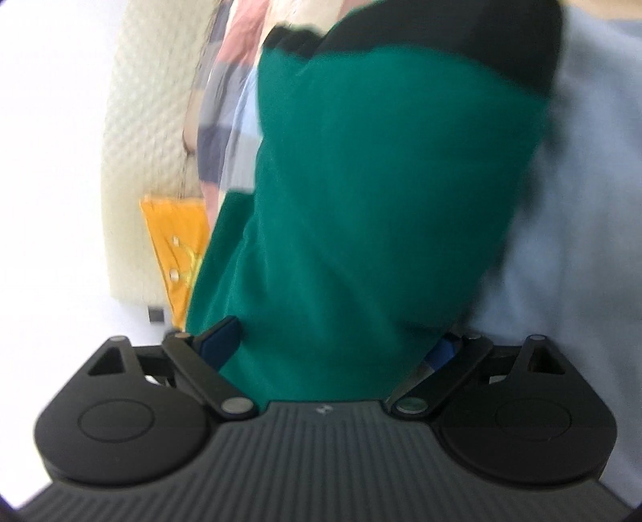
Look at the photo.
Work out how far the spot at (109, 50) is from the camera's viewpoint. Use a full sentence. Answer: The depth at the spot at (109, 50) is 749 mm.
Work out how far the spot at (182, 306) is from the spot at (147, 57). Use a full sentence. Answer: Measured point to point, the spot at (182, 306) and the spot at (147, 57) are 1071 mm apart.
At what distance from the camera does the spot at (182, 306) appear? Use a full sentence. Answer: In camera coordinates, the spot at (182, 306) has a depth of 1197 mm.
Need the farther of the spot at (173, 108) and the spot at (85, 355) from the camera. Use a full sentence. Answer: When the spot at (173, 108) and the spot at (85, 355) are compared by camera distance, the farther is the spot at (85, 355).
What's the depth to the spot at (191, 270)? Use a full sentence. Answer: The range from the camera to the spot at (191, 270) is 1066 mm.
What's the range from the camera to the spot at (147, 57)? Use a full sentence. Answer: From where the picture was taken, the spot at (147, 57) is about 804 mm away.
What distance separates the spot at (85, 355) from the spot at (172, 164)? Use a full sentence. Answer: The spot at (85, 355) and the spot at (172, 164) are 1471 mm apart.
